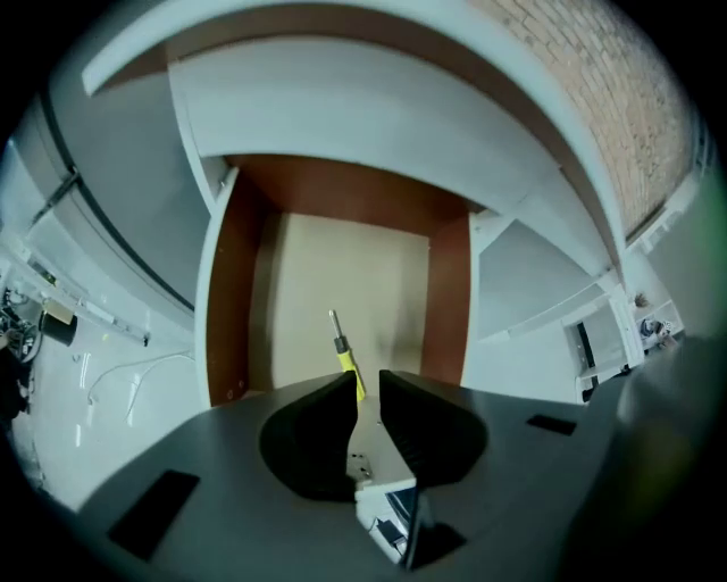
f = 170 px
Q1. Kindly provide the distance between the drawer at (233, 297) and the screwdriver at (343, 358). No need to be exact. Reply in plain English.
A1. Best guess: 6 in.

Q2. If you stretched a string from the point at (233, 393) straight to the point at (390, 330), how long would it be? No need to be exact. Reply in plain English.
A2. approx 9 in

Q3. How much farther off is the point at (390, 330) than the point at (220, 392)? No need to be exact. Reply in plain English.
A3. Depth difference is 4 in.

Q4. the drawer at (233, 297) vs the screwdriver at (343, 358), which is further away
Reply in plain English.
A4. The screwdriver is the more distant one.

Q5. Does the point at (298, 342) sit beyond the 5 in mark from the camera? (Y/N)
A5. Y.

